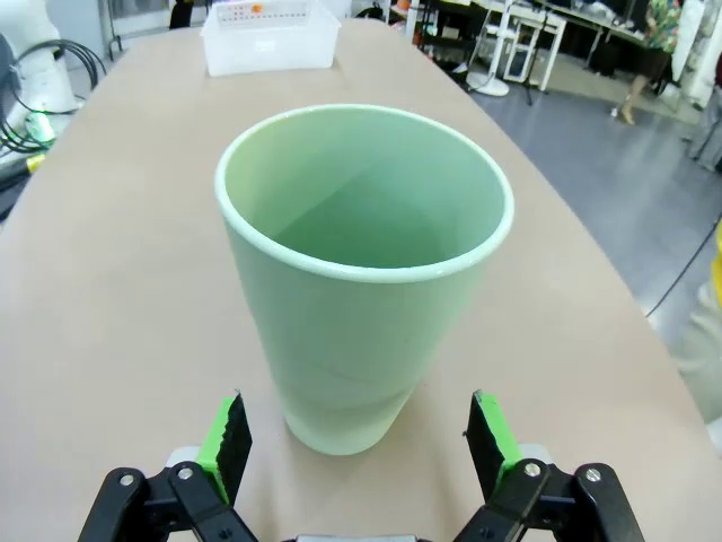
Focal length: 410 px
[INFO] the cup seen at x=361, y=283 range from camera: 4 in
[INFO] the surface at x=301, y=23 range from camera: 29 in
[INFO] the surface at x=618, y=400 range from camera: 10 in
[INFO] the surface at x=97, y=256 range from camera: 11 in
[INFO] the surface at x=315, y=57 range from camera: 22 in
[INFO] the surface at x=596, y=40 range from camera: 149 in
